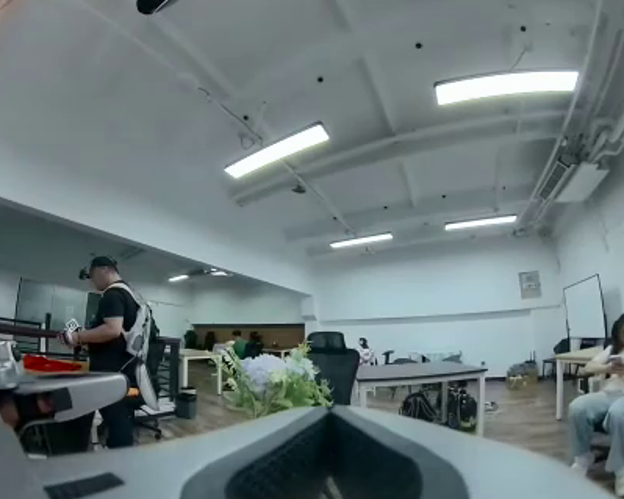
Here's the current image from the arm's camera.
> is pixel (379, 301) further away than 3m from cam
Yes.
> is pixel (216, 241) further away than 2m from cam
Yes.
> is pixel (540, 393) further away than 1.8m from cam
Yes.
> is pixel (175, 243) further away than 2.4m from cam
Yes.
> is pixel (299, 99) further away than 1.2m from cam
Yes.
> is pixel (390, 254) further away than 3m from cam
Yes.
